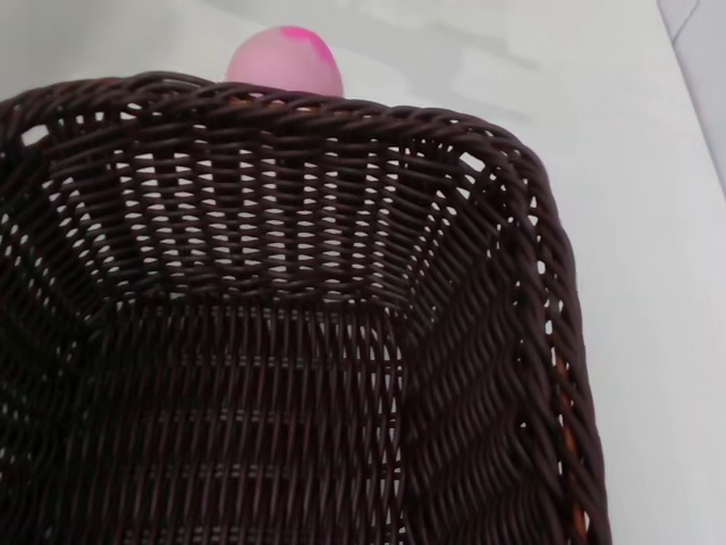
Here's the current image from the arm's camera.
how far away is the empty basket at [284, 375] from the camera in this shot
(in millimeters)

Its depth is about 303mm.

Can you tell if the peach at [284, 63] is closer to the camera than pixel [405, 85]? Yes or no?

Yes.

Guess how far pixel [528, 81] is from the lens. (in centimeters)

Pixel [528, 81] sits about 49.3cm away.

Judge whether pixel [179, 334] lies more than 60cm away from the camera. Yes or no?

No.

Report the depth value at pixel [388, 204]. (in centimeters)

Close to 28.6cm.

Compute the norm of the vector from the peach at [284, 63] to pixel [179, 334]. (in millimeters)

roughly 140mm

